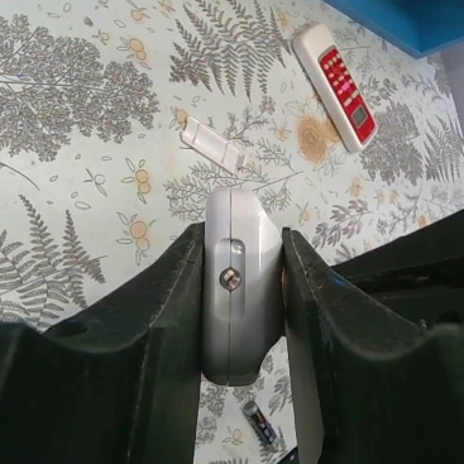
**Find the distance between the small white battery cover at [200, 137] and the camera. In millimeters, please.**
Looks like 376mm.

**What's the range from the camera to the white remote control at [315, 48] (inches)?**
19.0in from the camera.

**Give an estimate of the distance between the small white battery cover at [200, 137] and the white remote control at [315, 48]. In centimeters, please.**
About 17.5cm.

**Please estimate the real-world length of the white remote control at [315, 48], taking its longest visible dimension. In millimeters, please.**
It measures roughly 131mm.

